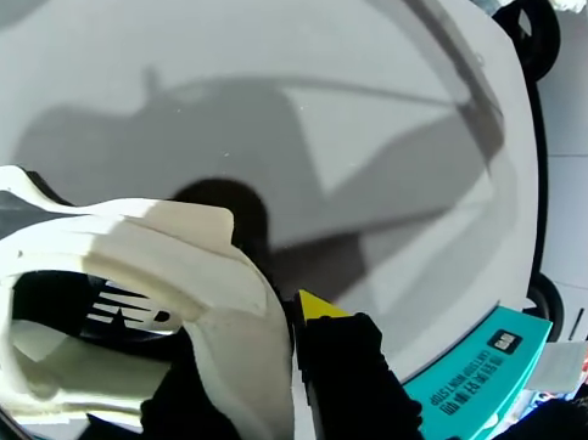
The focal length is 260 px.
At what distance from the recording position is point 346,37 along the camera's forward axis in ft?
0.623

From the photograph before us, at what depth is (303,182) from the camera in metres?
0.191

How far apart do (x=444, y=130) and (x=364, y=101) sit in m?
0.123

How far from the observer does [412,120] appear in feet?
0.746

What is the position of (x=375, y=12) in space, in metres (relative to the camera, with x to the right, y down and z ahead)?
(0.089, -0.219, 0.199)

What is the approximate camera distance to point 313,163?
0.192 metres

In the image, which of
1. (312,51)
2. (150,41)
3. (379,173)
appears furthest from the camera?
(379,173)

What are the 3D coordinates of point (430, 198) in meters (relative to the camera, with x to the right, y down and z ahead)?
(0.146, -0.020, 0.248)

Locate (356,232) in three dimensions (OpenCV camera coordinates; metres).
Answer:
(0.052, 0.011, 0.214)

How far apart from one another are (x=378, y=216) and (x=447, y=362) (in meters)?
0.279

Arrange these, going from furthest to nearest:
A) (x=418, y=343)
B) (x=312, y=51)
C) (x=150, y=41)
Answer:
(x=418, y=343), (x=312, y=51), (x=150, y=41)

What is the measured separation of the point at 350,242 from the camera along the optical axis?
0.213 m

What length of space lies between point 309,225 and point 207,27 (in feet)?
0.575

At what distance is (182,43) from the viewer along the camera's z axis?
0.467 ft

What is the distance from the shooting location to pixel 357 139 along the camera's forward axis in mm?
204

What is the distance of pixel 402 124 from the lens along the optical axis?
0.222 m

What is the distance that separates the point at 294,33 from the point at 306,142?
9.7 centimetres

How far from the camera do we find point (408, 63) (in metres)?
0.221

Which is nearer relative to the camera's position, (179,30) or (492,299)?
(179,30)

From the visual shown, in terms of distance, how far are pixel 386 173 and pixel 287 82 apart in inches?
4.61

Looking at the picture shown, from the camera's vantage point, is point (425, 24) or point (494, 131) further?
point (494, 131)

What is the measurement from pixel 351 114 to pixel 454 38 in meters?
0.268

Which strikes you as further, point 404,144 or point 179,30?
point 404,144
